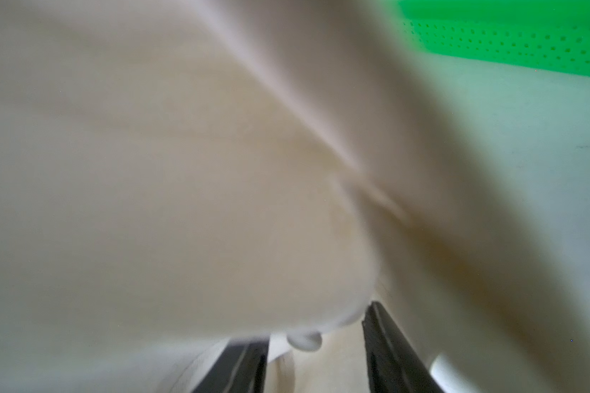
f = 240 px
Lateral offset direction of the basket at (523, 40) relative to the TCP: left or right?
The answer is right.
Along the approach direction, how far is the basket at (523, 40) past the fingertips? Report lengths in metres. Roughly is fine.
Around 0.12 meters forward.
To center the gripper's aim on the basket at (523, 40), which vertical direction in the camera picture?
Shift up, then it points at the basket at (523, 40).
